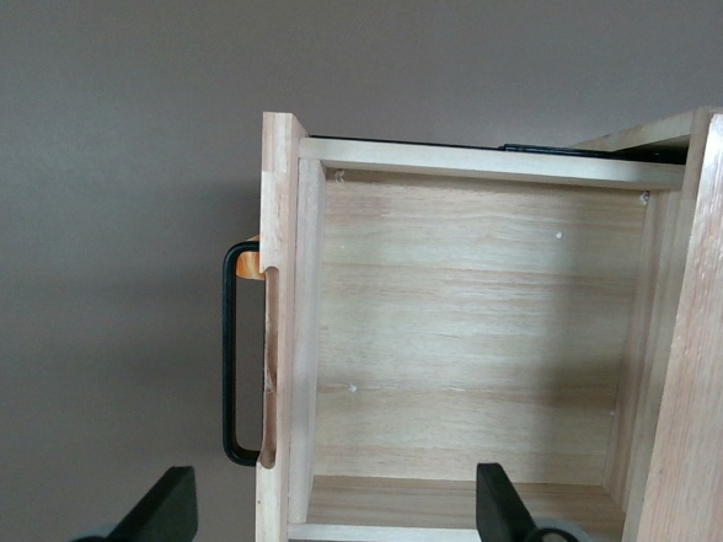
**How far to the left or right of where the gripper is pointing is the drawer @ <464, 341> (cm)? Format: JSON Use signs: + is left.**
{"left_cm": -9.4}

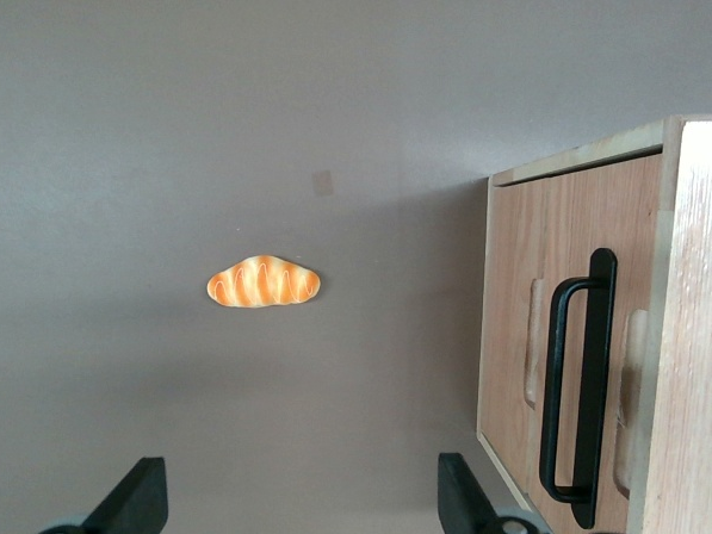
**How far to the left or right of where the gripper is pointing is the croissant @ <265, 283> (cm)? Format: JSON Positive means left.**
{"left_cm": 6.7}

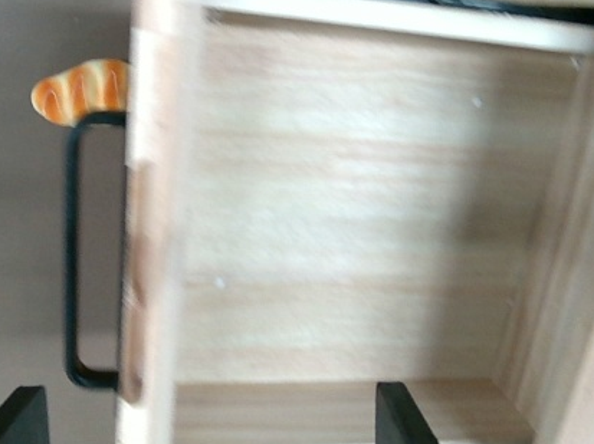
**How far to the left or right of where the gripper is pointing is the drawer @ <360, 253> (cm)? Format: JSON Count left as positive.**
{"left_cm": -9.1}

